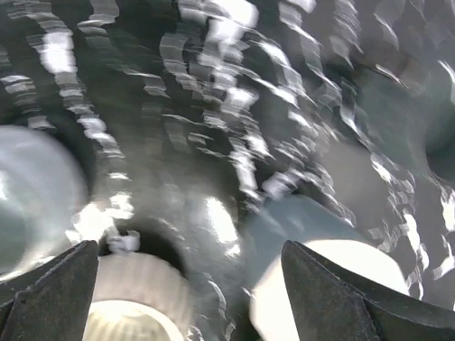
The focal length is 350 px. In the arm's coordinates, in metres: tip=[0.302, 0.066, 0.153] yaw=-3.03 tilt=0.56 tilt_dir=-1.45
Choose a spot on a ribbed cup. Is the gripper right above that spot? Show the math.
Ribbed cup: at (131, 336)
Where the gripper would land: (192, 174)
Gap right in the image ≈ -0.055 m
Gap up in the image ≈ -0.143 m
Image right, in the arm's axes = (cos(yaw), sin(yaw)) = (cos(-3.03), sin(-3.03)) = (-0.994, -0.111)
Image up, in the arm's axes = (-sin(yaw), cos(yaw)) = (0.111, -0.994)
Move = gap right * image right + gap up * image up = -0.055 * (-0.994, -0.111) + (-0.143) * (0.111, -0.994) = (0.039, 0.148) m
Goal = tip + move = (0.302, 0.066) + (0.039, 0.148) = (0.341, 0.214) m
Length of the move = sqrt(0.039^2 + 0.148^2) = 0.153 m
Lined up (within 0.02 m)? 0.153 >= 0.02, so no
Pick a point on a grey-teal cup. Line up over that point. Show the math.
Grey-teal cup: at (292, 225)
Where the gripper would land: (192, 174)
Gap right in the image ≈ 0.061 m
Gap up in the image ≈ -0.013 m
Image right, in the arm's axes = (cos(yaw), sin(yaw)) = (cos(-3.03), sin(-3.03)) = (-0.994, -0.111)
Image up, in the arm's axes = (-sin(yaw), cos(yaw)) = (0.111, -0.994)
Move = gap right * image right + gap up * image up = 0.061 * (-0.994, -0.111) + (-0.013) * (0.111, -0.994) = (-0.062, 0.006) m
Goal = tip + move = (0.302, 0.066) + (-0.062, 0.006) = (0.240, 0.072) m
Length of the move = sqrt((-0.062)^2 + 0.006^2) = 0.062 m
Lined up to begin with (within 0.02 m)? 0.062 >= 0.02, so no
